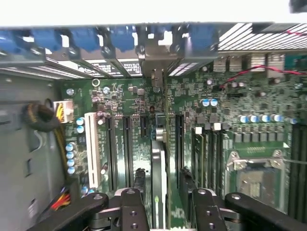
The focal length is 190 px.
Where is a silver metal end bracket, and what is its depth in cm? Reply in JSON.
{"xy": [154, 60], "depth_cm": 11.7}
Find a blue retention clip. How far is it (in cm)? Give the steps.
Location: (121, 38)
Opposite edges: (111, 39), (133, 37)
Apparent size = √((133 - 111)² + (39 - 37)²) = 22 px
Real size ≈ 1.2 cm
Distance from the camera = focal length · real size / apparent size = 190 · 1.2 / 22 = 10.4 cm
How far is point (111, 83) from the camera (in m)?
0.218
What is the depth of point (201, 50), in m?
0.110
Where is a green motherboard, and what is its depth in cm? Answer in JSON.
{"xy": [120, 120], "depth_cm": 22.3}
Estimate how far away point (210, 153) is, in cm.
22.8
